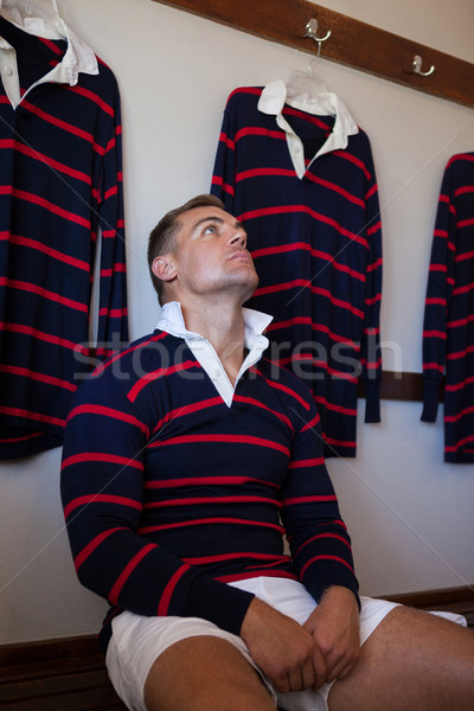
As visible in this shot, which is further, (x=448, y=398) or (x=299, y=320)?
(x=448, y=398)

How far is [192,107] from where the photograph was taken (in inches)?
75.2

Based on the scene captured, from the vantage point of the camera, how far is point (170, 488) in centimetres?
118

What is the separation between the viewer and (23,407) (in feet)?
4.88

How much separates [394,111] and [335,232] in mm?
709

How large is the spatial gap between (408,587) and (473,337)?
3.30ft

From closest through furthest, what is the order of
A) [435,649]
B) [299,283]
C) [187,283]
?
1. [435,649]
2. [187,283]
3. [299,283]

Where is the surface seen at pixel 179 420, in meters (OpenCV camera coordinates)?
(-0.12, 0.14, 1.22)

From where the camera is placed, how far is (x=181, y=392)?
4.11 ft

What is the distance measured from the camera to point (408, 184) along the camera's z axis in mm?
2344

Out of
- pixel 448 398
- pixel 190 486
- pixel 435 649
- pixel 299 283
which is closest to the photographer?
pixel 435 649

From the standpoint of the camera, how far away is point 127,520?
107 cm

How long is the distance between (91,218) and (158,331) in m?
0.50

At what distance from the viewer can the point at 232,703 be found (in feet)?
2.54

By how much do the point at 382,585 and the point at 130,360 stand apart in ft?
4.71

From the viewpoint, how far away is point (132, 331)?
70.4 inches

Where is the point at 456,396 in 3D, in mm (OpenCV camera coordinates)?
(853, 159, 2225)

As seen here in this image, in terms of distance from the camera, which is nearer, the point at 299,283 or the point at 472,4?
the point at 299,283

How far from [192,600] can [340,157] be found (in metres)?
1.62

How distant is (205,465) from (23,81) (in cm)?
115

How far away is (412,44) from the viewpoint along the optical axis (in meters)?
2.32

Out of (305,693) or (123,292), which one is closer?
(305,693)

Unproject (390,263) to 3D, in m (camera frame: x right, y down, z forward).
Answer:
(0.61, -0.37, 2.29)
